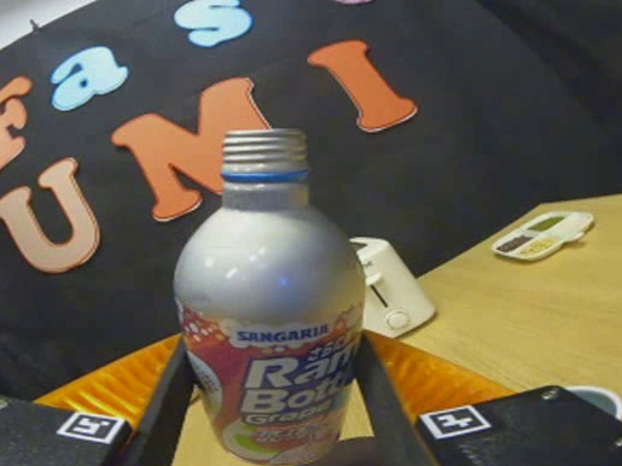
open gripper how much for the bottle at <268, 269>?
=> Around 5.6 cm, I'd say.
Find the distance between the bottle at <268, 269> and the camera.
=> About 10.3 cm from the camera.
